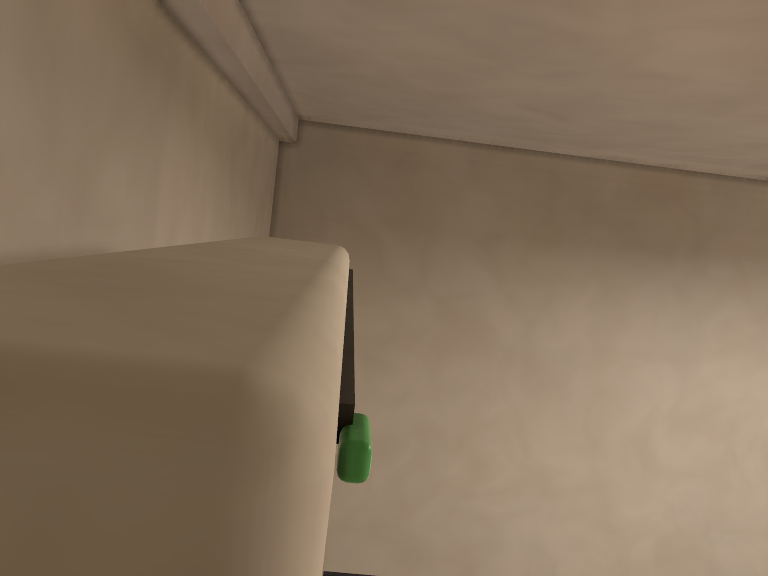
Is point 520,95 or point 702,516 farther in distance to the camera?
point 702,516

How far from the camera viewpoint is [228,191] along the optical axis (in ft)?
8.105

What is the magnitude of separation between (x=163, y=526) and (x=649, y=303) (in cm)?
421.5

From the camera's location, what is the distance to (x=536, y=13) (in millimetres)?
1621

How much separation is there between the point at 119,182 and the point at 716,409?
3.978m

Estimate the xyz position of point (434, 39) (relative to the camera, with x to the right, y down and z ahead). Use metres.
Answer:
(0.152, -0.750, 1.937)

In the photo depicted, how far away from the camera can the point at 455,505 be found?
407.8 centimetres

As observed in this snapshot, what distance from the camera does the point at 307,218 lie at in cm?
385.9

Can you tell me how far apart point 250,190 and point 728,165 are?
8.607 feet

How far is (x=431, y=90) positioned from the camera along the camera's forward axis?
2622 mm

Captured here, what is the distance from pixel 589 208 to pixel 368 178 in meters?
1.366

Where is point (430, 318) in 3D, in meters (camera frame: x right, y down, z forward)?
(0.286, 0.188, 3.954)

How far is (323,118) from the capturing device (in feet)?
12.000

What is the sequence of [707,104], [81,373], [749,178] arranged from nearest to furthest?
[81,373] → [707,104] → [749,178]

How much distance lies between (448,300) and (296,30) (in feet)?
7.314

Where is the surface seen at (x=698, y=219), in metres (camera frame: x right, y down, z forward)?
(1.948, -0.424, 3.978)

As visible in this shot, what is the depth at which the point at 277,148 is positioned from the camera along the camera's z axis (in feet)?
12.371

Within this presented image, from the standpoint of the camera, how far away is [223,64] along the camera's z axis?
1.985 metres

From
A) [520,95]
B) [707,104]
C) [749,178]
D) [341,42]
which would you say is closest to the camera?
[341,42]

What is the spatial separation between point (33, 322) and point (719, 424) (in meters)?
4.593

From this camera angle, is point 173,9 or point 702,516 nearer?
point 173,9

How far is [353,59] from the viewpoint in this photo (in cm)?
228.4

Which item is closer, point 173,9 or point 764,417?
point 173,9
